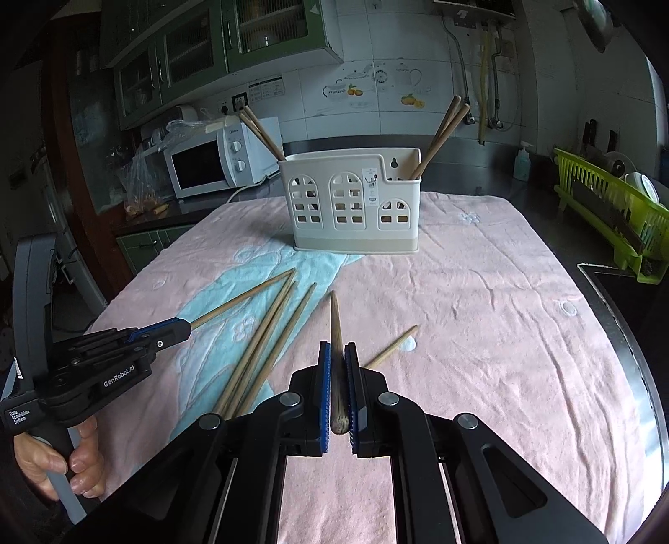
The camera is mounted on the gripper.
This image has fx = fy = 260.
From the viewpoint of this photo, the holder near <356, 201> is 13.2 in away.
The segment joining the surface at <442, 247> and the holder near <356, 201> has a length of 5.9 in.
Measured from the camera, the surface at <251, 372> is 8.8 in away.
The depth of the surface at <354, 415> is 2.9 in.
